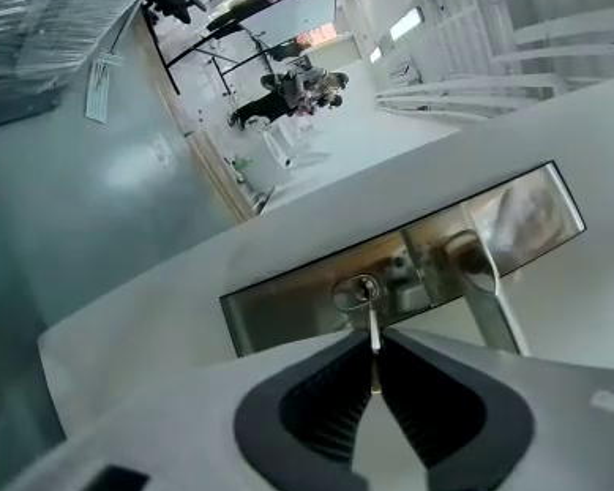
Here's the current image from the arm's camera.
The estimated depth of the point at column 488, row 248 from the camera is 14.5 centimeters.
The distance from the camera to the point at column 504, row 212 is 14.0 centimeters.
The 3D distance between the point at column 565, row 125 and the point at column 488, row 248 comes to 15.2 centimeters.
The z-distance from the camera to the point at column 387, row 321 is 16.8 centimeters.
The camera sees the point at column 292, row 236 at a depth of 19.7 centimeters.
